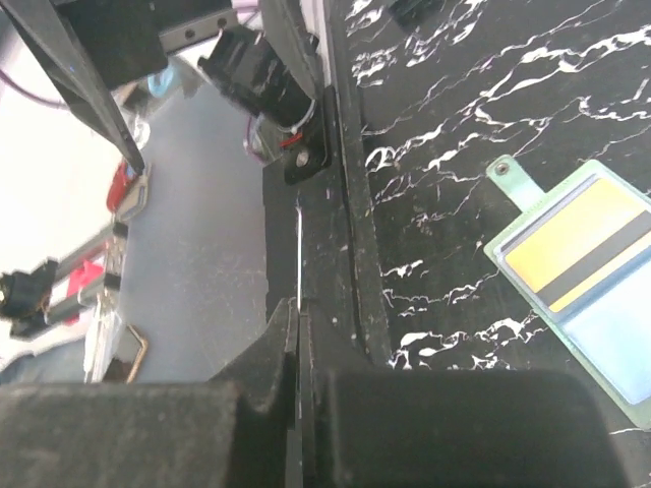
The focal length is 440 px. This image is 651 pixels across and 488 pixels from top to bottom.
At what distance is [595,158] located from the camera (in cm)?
33.6

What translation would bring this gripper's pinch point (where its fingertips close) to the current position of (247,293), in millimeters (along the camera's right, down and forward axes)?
(-83, 42, 396)

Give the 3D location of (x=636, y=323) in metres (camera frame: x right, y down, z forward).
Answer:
(0.192, 0.049, 0.277)

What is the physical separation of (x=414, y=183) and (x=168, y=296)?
16.80 inches

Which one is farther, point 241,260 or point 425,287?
point 241,260

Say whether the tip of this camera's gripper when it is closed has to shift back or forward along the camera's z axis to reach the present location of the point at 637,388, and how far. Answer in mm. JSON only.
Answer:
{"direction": "forward", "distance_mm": 119}

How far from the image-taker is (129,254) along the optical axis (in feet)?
2.651

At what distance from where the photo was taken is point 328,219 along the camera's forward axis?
501mm

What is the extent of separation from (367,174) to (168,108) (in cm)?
60.4

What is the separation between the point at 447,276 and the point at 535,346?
9.0 centimetres

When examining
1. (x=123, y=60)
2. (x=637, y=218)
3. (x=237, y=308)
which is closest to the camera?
(x=123, y=60)

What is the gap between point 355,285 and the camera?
446 millimetres

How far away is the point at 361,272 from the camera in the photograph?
446mm

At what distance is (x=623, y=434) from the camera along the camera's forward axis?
0.273m

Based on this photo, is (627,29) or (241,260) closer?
(627,29)

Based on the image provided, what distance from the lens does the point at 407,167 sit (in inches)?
17.68

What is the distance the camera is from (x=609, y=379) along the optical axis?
0.911ft

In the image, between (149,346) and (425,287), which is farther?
(149,346)

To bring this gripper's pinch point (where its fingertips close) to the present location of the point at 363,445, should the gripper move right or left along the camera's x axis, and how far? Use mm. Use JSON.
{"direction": "right", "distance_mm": 17}

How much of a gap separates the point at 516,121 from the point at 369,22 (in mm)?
272

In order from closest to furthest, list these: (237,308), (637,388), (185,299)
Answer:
1. (637,388)
2. (237,308)
3. (185,299)

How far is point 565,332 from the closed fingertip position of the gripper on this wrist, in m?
0.238

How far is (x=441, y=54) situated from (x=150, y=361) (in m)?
0.564

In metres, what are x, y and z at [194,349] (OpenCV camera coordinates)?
(-0.175, 0.141, 0.580)

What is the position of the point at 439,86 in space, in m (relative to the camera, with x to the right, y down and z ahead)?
(0.117, -0.161, 0.456)

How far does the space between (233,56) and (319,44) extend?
0.604 feet

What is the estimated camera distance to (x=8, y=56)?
2333 mm
